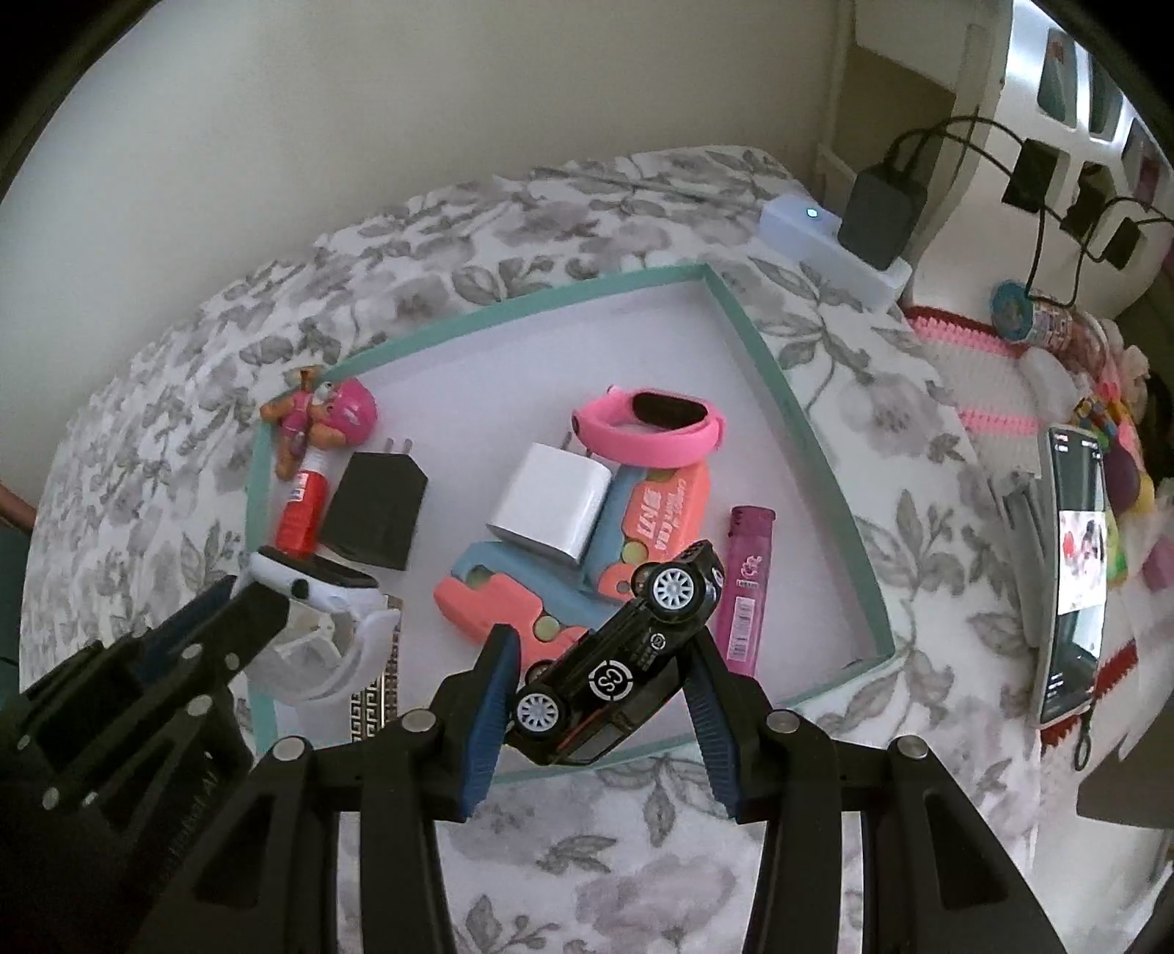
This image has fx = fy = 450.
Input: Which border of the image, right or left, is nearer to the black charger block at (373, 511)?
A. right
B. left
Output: B
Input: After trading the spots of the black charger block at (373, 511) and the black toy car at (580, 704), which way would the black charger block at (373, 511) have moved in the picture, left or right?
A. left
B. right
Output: B
